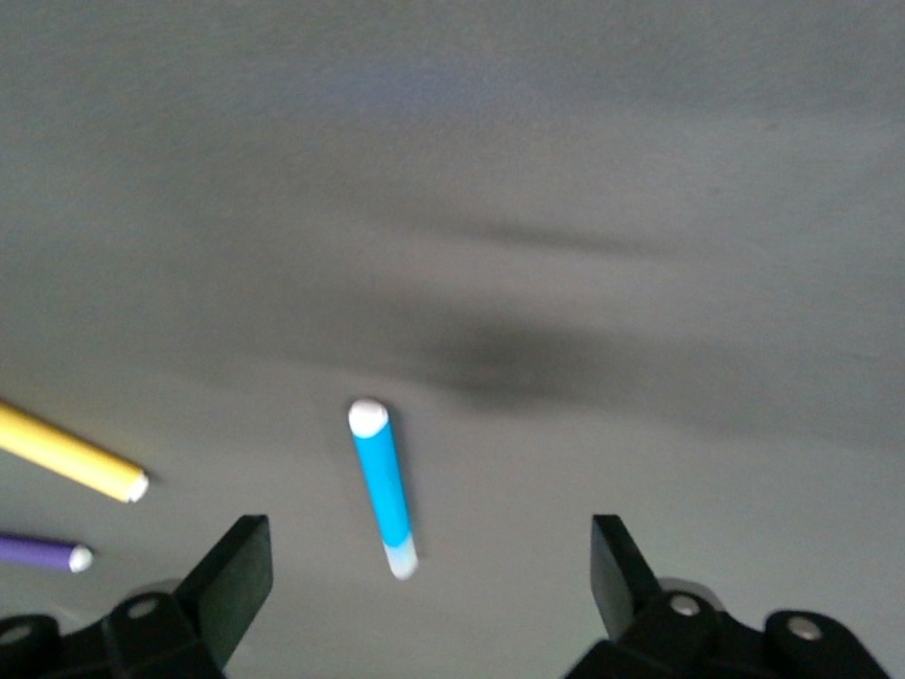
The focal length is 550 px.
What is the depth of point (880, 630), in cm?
27.2
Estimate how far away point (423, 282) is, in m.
0.163
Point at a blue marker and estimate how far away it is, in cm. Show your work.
Pixel: (383, 485)
Edge pixels: (367, 493), (403, 483)
Apparent size = sqrt((403 - 367)^2 + (493 - 483)^2) = 37 px
True size ≈ 1.5 cm
Distance = focal length * true size / apparent size = 550 * 1.5 / 37 = 22.3 cm
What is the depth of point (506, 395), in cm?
19.2
